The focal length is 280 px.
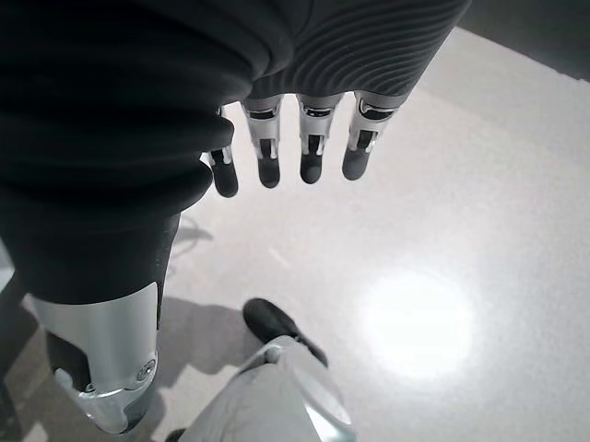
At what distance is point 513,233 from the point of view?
1.678 ft

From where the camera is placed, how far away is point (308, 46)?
7.4cm

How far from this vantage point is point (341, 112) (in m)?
0.56

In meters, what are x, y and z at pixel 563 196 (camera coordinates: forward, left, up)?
(0.518, -0.499, 0.048)

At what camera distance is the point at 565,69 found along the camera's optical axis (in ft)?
1.83

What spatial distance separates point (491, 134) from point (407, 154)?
166 mm

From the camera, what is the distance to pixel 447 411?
48.1cm

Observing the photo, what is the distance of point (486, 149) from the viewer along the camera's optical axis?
537mm

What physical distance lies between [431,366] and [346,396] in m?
0.16

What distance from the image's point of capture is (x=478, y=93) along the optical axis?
55.2 cm

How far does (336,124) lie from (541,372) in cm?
57.4

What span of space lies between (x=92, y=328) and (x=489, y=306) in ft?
1.97

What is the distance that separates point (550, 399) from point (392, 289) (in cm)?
33.0

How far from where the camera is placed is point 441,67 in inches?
21.97

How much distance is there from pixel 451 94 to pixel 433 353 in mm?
484

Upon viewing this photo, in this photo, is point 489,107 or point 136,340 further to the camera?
point 489,107

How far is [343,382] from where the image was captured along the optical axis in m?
0.49

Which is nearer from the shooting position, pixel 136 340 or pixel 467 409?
pixel 136 340

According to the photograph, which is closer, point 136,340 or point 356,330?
point 136,340

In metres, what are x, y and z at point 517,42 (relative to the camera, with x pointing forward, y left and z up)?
(0.567, -0.456, 0.363)

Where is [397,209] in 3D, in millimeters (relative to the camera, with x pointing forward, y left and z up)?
(527, -198, 25)
